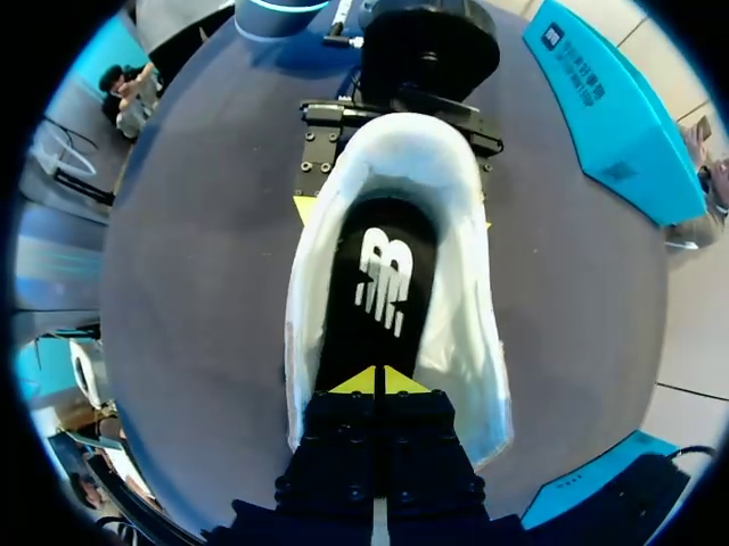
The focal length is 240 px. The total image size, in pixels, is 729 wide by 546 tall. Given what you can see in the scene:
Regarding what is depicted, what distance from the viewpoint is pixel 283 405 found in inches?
6.59

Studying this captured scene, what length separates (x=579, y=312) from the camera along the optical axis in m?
0.18

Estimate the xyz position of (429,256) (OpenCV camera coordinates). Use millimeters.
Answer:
(28, -13, 136)

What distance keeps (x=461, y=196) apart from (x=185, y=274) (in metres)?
0.23

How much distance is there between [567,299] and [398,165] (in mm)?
213

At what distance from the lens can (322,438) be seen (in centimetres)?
6.6

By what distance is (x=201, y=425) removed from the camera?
0.16 meters

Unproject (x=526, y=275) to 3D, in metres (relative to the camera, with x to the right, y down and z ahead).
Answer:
(0.127, -0.003, 0.182)

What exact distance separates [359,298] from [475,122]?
0.439 ft

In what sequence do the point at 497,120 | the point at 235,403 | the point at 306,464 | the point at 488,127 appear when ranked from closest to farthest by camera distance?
the point at 306,464 < the point at 488,127 < the point at 235,403 < the point at 497,120

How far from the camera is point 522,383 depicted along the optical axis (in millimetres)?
176

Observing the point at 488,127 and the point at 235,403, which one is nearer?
the point at 488,127

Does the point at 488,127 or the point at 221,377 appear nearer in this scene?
the point at 488,127

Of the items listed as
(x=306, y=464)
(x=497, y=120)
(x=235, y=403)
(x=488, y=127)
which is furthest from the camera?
(x=497, y=120)

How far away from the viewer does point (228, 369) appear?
0.17 metres

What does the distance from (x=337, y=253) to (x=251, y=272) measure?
0.294 ft

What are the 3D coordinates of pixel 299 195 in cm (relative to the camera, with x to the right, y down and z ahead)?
(-4.6, -4.8, 12.3)

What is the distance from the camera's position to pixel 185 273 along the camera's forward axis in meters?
0.17

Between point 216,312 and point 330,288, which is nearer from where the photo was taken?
point 330,288

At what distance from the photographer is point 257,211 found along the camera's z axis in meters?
0.18

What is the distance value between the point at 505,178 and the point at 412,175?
0.15 metres

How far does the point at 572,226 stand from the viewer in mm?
188

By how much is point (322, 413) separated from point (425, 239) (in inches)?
4.12
